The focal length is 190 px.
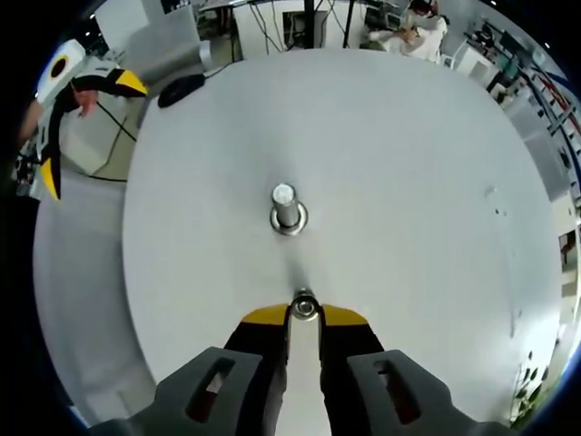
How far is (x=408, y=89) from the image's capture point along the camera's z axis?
0.895 feet

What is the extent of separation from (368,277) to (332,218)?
0.234 ft

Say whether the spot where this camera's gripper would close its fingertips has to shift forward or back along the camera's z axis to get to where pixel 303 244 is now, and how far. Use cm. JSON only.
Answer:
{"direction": "forward", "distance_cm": 6.5}

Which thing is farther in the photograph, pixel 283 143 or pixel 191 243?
pixel 283 143

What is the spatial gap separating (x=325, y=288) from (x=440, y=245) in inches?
5.93

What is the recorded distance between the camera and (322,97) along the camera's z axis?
0.254m

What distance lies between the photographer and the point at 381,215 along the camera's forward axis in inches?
7.78

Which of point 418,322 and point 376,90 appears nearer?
point 418,322

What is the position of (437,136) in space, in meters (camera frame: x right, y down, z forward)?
(0.231, -0.143, 0.235)

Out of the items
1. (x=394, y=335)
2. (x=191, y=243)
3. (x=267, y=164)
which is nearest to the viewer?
(x=394, y=335)

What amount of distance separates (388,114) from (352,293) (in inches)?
10.42

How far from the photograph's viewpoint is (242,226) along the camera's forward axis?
0.646ft

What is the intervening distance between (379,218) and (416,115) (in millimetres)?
218

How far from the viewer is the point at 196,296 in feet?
0.576

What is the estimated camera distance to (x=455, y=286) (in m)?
0.171

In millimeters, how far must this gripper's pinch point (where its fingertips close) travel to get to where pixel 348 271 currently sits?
74

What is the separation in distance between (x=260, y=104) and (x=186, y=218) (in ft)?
0.652

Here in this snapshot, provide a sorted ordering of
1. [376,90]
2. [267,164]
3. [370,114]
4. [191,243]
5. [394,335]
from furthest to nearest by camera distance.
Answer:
[376,90]
[370,114]
[267,164]
[191,243]
[394,335]

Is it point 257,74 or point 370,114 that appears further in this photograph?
point 257,74

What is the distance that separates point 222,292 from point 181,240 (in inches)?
3.15

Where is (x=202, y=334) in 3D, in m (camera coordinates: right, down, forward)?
(-0.103, 0.121, 0.163)

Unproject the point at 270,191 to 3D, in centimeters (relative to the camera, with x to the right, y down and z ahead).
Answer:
(-3.0, -3.4, 20.8)

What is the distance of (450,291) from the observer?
169mm

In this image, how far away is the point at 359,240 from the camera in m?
0.191

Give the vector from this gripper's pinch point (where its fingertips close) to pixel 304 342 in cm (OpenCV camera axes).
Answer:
(0.2, 5.6, 3.7)

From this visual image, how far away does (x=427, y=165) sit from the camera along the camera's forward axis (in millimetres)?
217

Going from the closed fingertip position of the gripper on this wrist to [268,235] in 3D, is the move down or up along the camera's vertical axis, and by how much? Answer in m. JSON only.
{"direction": "up", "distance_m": 0.048}
